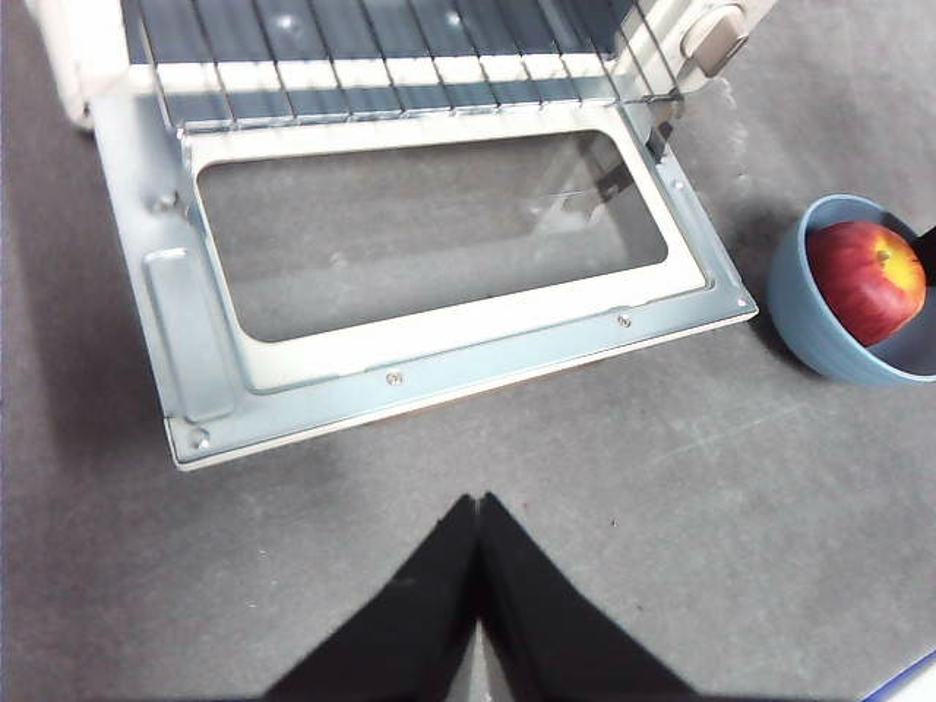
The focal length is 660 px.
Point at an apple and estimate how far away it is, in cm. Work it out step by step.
Position in the image: (869, 277)
Edges: (840, 222), (899, 328)
Apparent size = √((899 − 840)² + (328 − 222)²) = 121 px
Real size ≈ 6.9 cm
Depth = focal length × real size ÷ apparent size = 660 × 6.9 ÷ 121 = 37.6 cm
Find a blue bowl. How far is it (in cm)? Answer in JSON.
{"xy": [808, 325], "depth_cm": 37.0}
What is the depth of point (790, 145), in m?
0.51
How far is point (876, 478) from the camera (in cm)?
40.2
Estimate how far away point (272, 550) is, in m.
0.27
